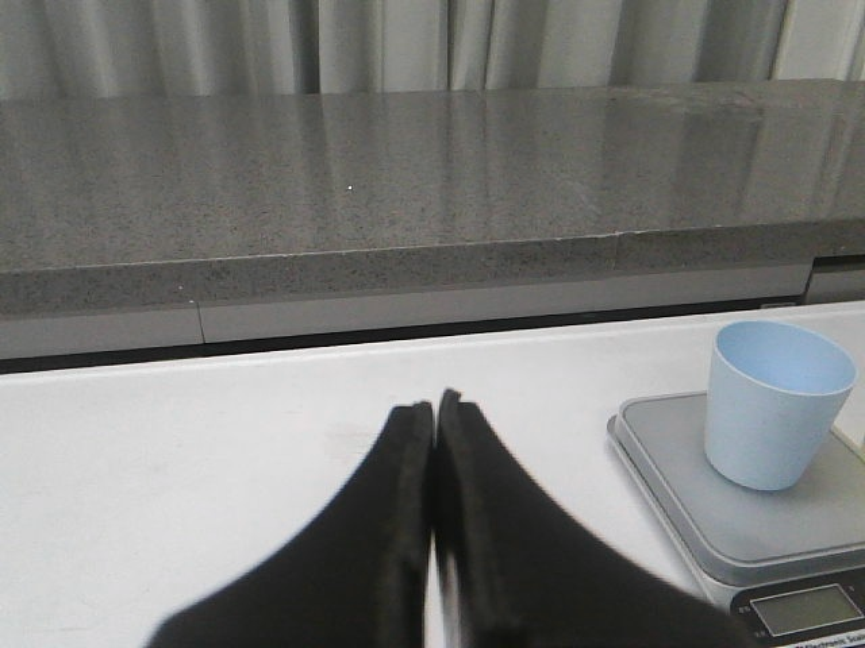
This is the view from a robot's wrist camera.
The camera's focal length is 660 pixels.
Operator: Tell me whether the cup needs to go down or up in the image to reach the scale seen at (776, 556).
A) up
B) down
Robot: B) down
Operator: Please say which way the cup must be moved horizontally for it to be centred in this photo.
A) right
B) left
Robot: B) left
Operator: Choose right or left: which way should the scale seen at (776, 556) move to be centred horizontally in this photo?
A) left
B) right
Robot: A) left
